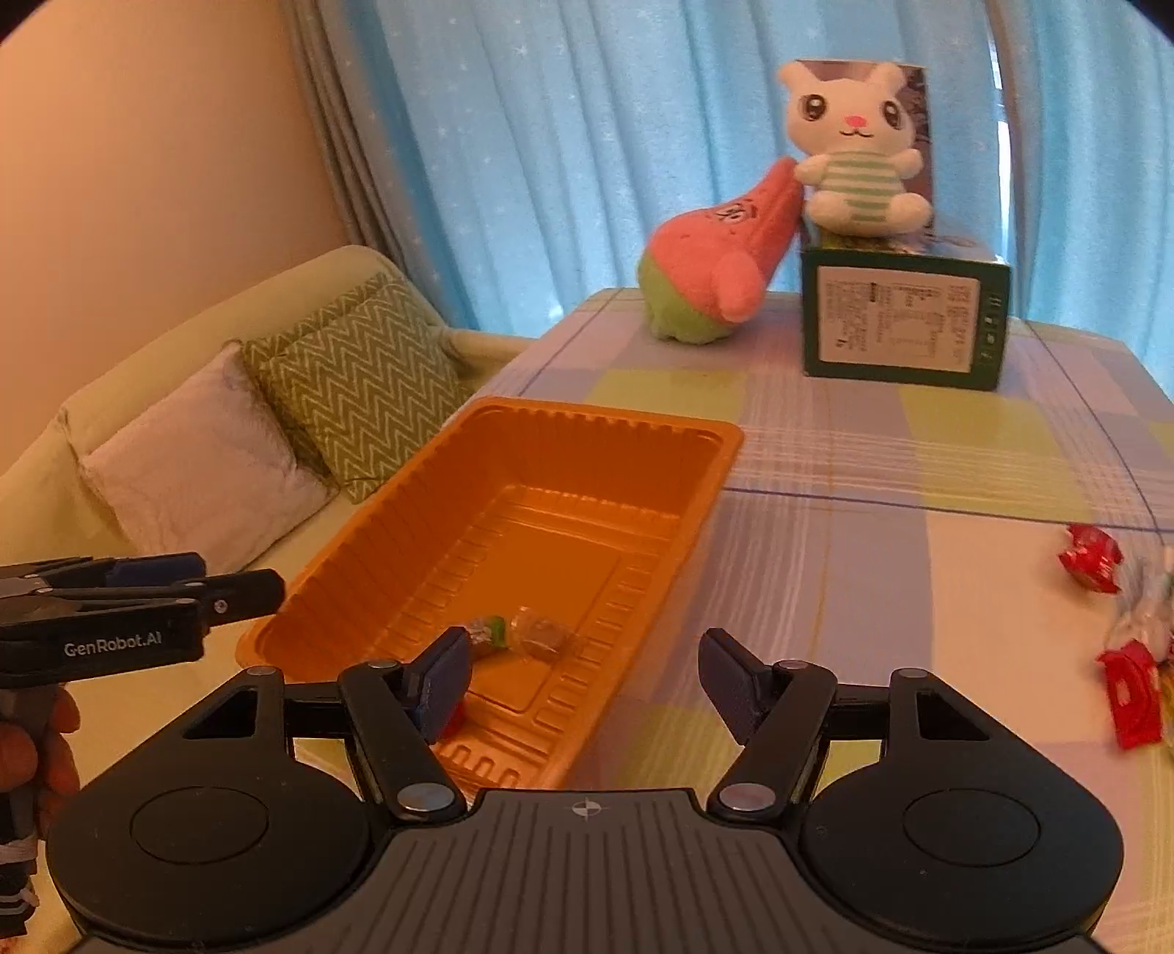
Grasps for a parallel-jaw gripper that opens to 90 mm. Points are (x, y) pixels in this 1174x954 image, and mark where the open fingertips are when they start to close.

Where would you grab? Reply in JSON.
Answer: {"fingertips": [[516, 667], [561, 611]]}

